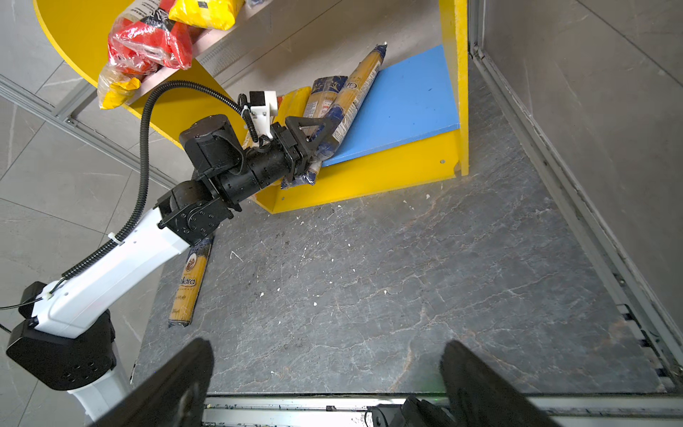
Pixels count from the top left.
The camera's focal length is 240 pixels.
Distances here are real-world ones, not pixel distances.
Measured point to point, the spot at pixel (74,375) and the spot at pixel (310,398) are 35.7 cm apart.
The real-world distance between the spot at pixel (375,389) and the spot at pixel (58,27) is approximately 71.0 cm.
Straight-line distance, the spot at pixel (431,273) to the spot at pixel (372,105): 33.1 cm.
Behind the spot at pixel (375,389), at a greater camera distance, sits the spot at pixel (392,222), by 11.0 cm.
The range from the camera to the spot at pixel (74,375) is 32.3 cm.
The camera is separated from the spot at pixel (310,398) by 45.2 cm.
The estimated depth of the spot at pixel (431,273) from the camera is 44.1 cm.
